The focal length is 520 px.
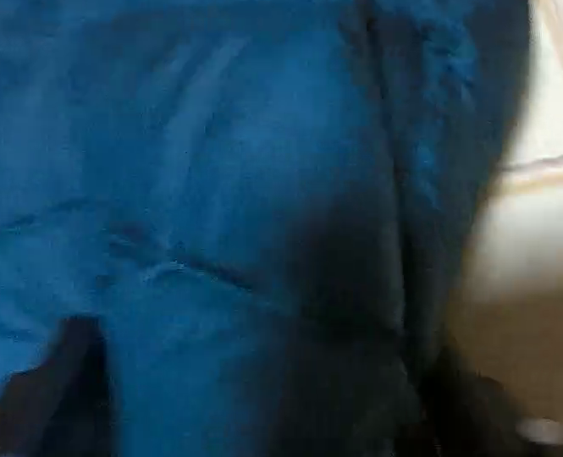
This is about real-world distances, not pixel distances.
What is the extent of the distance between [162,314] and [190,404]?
16 mm

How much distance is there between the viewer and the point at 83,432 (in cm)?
8.0

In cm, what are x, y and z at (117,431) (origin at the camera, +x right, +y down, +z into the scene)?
(-2.8, 3.6, 8.2)

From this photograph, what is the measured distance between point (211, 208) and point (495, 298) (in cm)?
9.3

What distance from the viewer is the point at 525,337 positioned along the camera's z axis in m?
0.13

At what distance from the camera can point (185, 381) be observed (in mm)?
76

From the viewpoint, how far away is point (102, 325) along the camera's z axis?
0.302 ft

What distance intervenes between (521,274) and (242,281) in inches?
3.78

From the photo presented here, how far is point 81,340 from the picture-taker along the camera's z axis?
0.288 ft

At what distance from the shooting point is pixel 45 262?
10.8 centimetres

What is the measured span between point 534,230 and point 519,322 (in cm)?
2.8

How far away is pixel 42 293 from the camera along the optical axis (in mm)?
107

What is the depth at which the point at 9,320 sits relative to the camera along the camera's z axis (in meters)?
0.11

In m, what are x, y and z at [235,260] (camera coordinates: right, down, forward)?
(-0.007, 0.005, 0.080)

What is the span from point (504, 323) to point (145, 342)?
0.10 meters

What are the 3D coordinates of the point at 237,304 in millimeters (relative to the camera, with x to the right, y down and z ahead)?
(-6, 11, 76)

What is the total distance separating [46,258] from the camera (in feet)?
0.35
